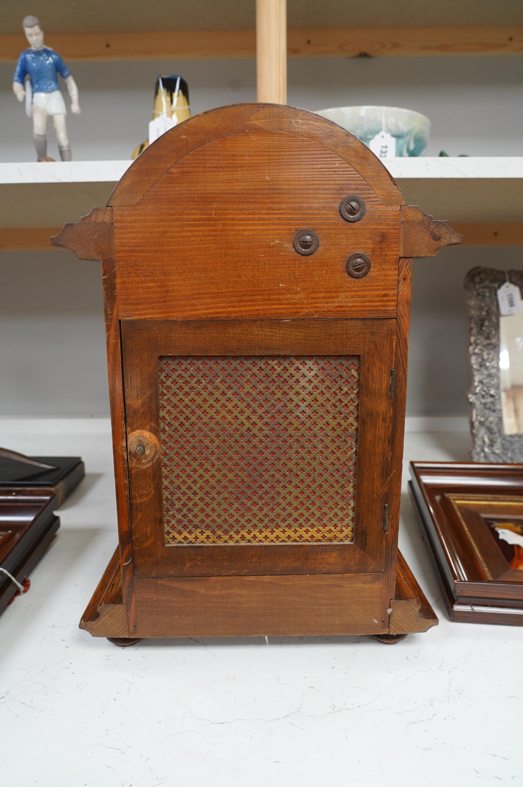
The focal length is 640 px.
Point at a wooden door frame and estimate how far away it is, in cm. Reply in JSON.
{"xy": [260, 343], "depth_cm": 49.5}
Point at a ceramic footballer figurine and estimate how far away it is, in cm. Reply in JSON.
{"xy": [44, 89], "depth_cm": 76.1}
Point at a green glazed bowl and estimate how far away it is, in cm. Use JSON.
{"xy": [385, 121], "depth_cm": 73.4}
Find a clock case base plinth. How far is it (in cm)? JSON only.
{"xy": [256, 606], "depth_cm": 52.7}
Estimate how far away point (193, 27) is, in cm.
91.1
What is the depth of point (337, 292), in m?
0.484
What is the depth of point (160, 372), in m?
0.504
